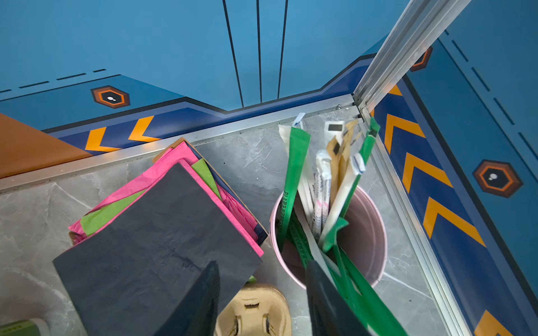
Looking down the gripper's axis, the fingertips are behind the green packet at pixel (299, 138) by 58 mm.
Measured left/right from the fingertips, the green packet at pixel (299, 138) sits 27 mm right.
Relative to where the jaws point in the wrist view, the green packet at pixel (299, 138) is 44 mm up.
